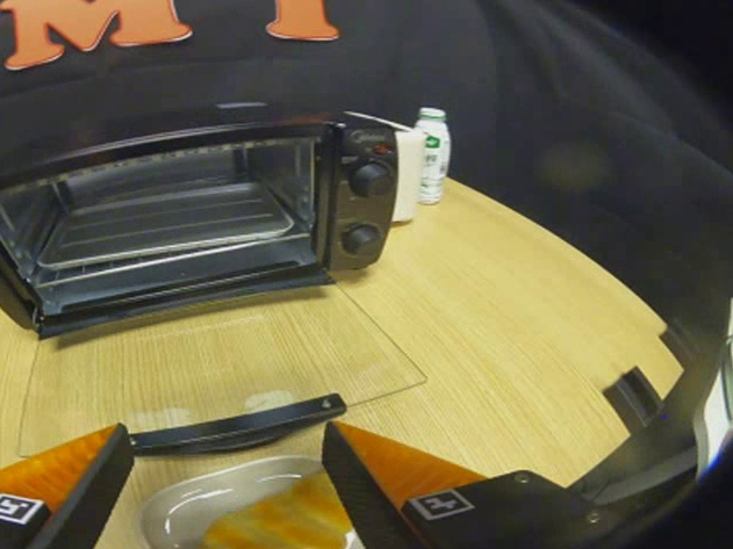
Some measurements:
What distance separates pixel [165, 528] from the camera? I need it in millimetres.
154
From this vantage point, how far off is the pale plate at pixel [182, 514]? I need it in millimetres.
168
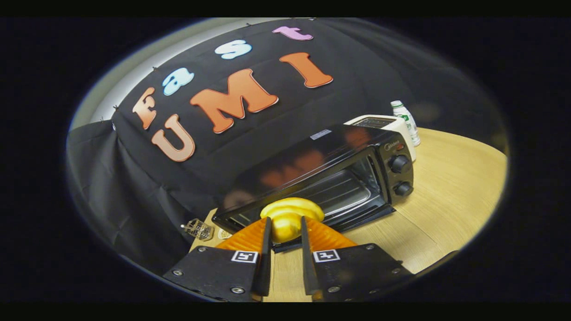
What distance separates pixel [313, 231] from the camera? I need it in millimetres.
112
From this vantage point, how far off is pixel [388, 221]? I need it in millimetres.
238
